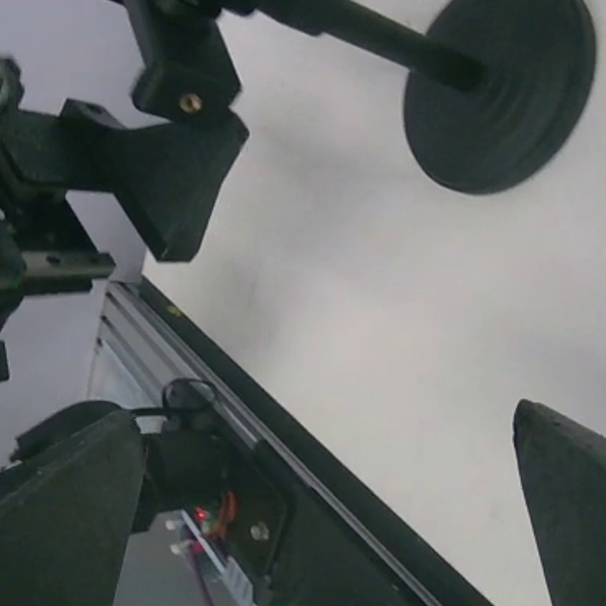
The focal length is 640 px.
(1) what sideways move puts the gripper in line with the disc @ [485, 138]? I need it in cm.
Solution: Approximately 7.7 cm right.
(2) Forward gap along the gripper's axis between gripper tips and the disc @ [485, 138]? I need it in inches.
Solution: Roughly 8.1 in ahead of the tips.
